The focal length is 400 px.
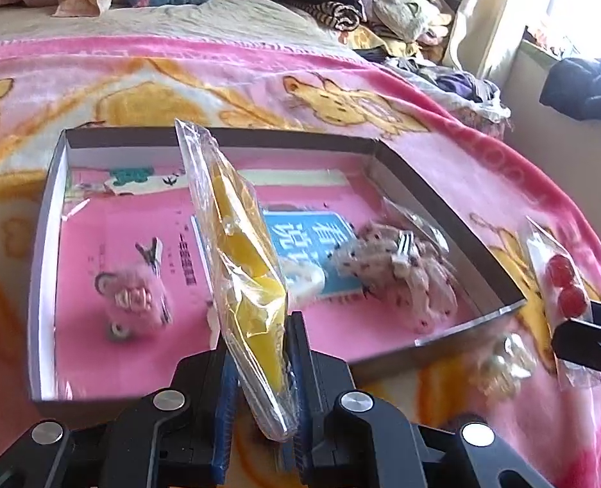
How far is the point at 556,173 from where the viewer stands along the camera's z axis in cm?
145.1

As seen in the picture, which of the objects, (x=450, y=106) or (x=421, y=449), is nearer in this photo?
(x=421, y=449)

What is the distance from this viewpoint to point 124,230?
249mm

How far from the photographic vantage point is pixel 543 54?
1464 mm

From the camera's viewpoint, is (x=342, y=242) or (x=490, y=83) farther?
(x=490, y=83)

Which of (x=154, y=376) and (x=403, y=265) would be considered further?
(x=403, y=265)

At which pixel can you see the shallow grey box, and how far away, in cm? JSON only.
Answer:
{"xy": [42, 272], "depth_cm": 17.3}

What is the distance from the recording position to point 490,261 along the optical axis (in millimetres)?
283

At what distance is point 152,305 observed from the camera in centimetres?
18.0

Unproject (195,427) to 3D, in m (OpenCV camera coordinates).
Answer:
(-0.021, 0.038, 0.072)

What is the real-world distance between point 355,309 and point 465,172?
1.099ft

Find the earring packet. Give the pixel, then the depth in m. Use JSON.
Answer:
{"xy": [558, 285], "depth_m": 0.164}

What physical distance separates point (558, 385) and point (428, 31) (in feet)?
5.740

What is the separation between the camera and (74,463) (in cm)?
5.9

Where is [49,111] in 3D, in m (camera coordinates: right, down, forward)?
(-0.265, -0.141, 0.343)

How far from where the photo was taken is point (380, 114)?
0.578 meters

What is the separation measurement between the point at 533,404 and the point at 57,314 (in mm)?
318

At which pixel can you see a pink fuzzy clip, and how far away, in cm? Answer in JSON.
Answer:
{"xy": [131, 301], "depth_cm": 17.6}

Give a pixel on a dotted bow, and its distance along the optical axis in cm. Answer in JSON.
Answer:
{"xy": [396, 265], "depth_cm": 25.5}

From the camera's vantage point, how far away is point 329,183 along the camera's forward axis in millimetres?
369

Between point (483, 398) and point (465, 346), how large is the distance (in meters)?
0.039
